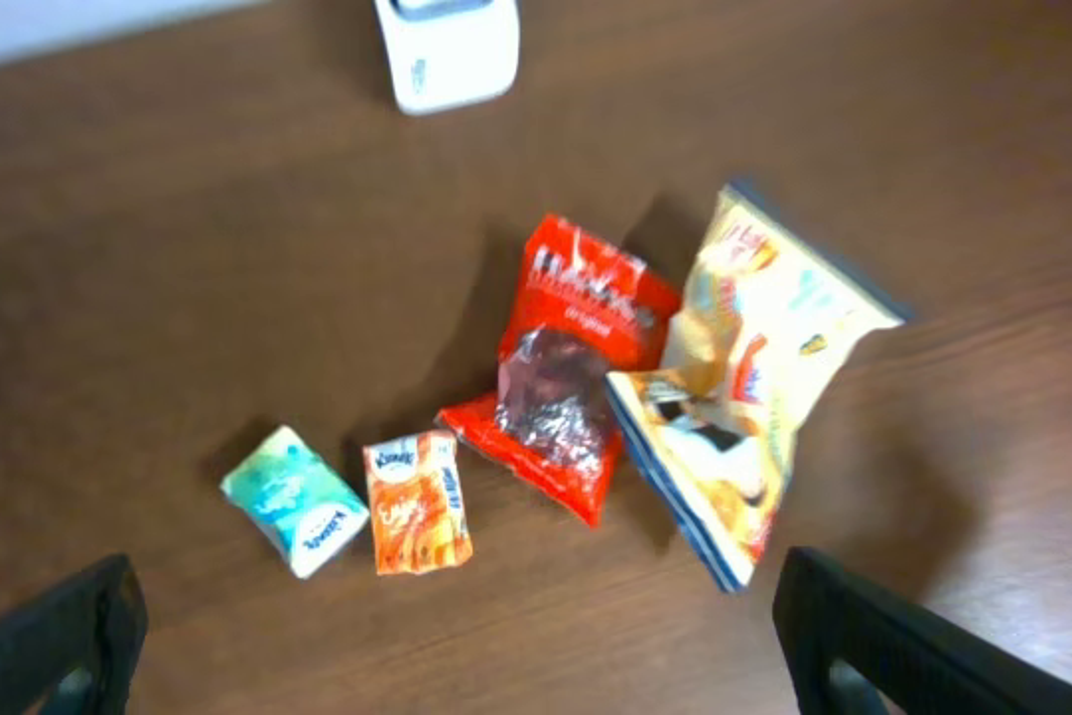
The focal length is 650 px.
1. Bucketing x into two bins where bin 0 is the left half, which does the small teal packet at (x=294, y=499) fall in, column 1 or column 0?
column 0
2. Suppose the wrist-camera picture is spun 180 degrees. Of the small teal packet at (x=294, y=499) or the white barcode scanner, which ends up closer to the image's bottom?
the white barcode scanner
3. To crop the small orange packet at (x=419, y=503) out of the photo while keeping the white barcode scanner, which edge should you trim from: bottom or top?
bottom
